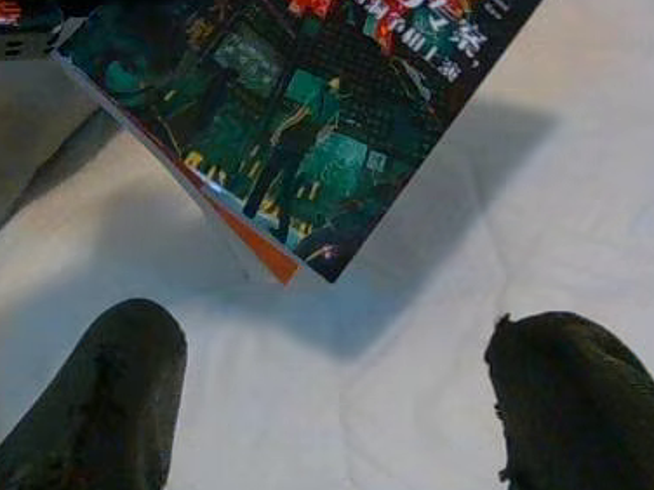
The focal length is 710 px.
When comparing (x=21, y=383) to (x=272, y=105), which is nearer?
(x=272, y=105)

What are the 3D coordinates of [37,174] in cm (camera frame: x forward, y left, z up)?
(47.6, 20.2, 4.9)

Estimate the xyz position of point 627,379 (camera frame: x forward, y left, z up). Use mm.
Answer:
(80, -34, -15)

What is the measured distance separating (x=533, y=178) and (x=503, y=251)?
0.055m

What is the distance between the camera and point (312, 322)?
1.124 feet

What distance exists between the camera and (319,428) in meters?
0.305

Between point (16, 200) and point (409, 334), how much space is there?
0.953 feet

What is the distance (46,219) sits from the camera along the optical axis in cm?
44.3

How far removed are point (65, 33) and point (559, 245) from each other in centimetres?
24.5

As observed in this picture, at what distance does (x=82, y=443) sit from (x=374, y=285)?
0.952 ft

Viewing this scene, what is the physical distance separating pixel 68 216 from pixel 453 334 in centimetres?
25.9

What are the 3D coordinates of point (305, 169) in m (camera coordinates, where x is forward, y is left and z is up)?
(0.297, 0.010, 0.032)

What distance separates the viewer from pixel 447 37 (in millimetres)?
327

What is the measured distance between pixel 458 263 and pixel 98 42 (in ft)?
0.642

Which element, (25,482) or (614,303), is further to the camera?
(614,303)

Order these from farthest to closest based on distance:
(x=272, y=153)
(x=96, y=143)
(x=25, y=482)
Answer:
(x=96, y=143) > (x=272, y=153) > (x=25, y=482)

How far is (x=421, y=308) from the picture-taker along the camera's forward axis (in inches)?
13.30

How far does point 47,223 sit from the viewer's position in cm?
44.0

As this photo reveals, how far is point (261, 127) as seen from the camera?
29.5cm

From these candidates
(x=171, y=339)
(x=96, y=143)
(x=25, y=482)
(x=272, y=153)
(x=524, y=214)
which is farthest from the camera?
(x=96, y=143)

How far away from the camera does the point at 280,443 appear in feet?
0.998

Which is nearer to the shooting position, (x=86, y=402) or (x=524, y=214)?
(x=86, y=402)

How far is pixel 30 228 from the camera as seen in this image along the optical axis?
1.444ft
